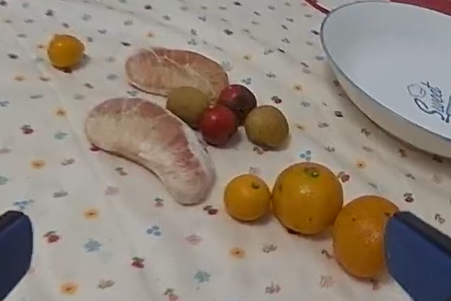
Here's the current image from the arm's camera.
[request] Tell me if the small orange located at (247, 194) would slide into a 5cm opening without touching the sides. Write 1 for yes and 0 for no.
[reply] 1
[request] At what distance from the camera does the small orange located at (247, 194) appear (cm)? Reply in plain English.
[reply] The z-distance from the camera to the small orange located at (247, 194) is 28.8cm.
